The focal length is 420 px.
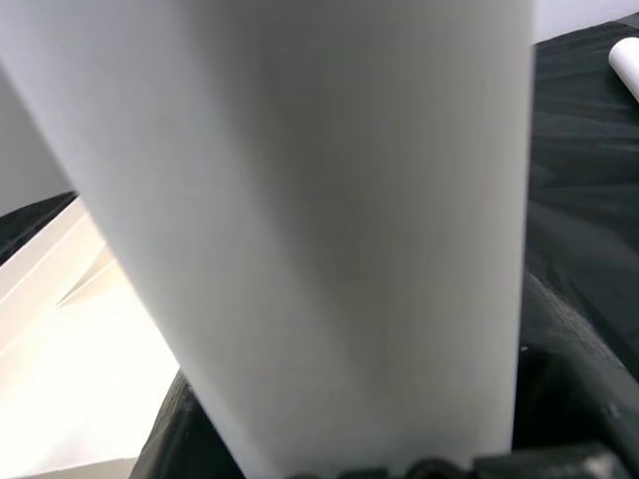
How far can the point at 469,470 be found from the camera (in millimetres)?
54

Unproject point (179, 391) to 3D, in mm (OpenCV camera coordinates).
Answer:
(-23, 24, 69)

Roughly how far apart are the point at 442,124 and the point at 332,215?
1.6 centimetres

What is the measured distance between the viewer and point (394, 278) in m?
0.052

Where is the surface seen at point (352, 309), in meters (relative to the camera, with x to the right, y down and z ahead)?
(0.004, 0.009, 0.053)

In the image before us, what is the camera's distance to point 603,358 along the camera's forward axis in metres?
0.061

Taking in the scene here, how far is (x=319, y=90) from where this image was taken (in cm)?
4.2

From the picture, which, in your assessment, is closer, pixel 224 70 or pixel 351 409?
pixel 224 70

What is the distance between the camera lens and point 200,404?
0.221 ft

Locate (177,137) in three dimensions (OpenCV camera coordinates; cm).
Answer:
(-1.5, -1.1, 4.5)

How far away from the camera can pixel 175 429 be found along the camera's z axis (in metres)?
0.065

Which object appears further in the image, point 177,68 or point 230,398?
point 230,398

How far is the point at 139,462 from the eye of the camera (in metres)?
0.062

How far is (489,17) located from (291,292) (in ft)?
0.122

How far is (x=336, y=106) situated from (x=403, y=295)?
0.96 inches

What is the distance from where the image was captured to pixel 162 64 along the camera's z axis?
0.042 metres

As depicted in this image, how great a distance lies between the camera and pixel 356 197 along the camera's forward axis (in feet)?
0.153

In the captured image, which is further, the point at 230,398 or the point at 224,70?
the point at 230,398

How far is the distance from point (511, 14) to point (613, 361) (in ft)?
0.166

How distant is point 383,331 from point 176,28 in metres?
0.042
